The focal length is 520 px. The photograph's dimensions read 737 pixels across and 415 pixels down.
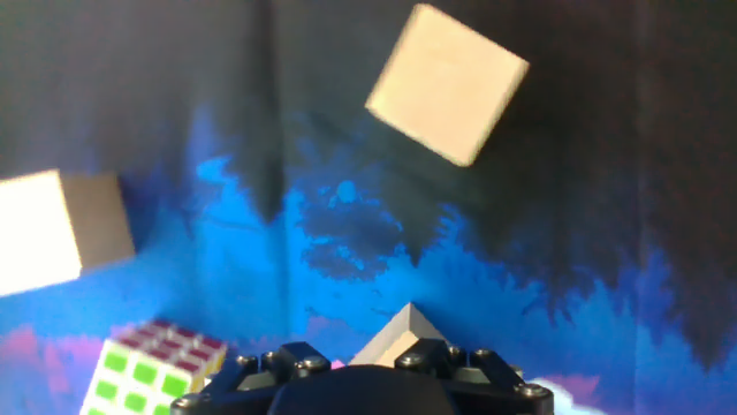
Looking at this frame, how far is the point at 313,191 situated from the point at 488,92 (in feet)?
0.43

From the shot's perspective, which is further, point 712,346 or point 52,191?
point 712,346

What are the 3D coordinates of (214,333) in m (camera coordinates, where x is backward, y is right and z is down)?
(-0.347, -0.104, 0.087)

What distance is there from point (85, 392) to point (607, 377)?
0.34 m

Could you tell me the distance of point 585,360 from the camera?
12.83 inches

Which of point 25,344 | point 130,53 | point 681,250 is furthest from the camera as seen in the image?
point 25,344

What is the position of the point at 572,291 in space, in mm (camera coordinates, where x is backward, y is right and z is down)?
(-323, 124, 55)

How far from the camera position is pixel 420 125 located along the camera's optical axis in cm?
26.6

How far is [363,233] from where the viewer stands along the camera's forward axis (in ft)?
1.09

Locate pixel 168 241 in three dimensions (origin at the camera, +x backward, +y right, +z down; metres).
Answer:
(-0.346, -0.135, 0.026)

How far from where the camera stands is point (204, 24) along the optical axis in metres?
0.33

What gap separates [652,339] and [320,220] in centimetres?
21.8

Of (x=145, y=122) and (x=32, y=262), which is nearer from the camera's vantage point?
(x=32, y=262)

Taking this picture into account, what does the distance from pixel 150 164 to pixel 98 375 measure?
13.2cm

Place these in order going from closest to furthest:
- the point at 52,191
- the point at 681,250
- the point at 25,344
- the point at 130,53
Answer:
the point at 52,191 < the point at 681,250 < the point at 130,53 < the point at 25,344

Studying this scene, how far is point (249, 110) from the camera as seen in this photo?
1.096ft

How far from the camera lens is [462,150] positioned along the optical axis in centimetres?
26.5

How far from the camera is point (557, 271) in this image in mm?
323

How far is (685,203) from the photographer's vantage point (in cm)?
31.4

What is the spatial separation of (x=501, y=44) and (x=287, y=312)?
21.7 centimetres

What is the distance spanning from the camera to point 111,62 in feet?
1.12

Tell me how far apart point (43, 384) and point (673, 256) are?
423 mm
